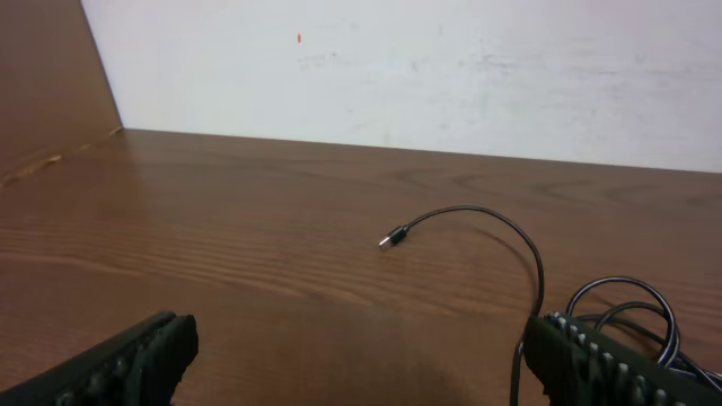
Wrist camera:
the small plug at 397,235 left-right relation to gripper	right
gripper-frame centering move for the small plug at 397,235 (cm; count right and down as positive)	(3.7, 13.1)
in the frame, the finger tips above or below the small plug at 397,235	below
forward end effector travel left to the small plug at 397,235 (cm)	26.7
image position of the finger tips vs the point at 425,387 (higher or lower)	higher
